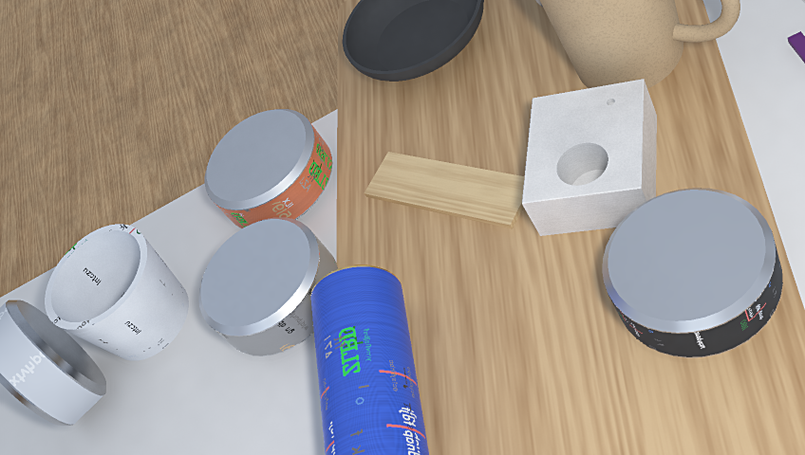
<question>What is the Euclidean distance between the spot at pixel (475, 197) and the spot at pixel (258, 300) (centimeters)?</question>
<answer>14.5 centimetres</answer>
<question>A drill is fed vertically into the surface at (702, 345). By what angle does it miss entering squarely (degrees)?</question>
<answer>90 degrees</answer>
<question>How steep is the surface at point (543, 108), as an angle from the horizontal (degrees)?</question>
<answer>0 degrees</answer>
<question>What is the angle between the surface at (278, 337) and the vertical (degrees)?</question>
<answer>0 degrees</answer>
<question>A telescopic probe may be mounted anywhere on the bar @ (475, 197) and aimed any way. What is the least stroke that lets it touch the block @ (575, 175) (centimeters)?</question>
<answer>0.6 centimetres</answer>
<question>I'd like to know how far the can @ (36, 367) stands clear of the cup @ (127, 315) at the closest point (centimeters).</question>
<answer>0.6 centimetres</answer>
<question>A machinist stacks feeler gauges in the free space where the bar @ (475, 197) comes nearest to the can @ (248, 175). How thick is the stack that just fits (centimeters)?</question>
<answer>3.3 centimetres</answer>
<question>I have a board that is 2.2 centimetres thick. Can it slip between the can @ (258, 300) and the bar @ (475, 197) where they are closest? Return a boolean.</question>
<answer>true</answer>
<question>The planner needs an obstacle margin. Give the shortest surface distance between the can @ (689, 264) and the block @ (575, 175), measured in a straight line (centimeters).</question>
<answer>0.7 centimetres</answer>
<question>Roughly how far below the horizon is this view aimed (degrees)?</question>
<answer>47 degrees</answer>
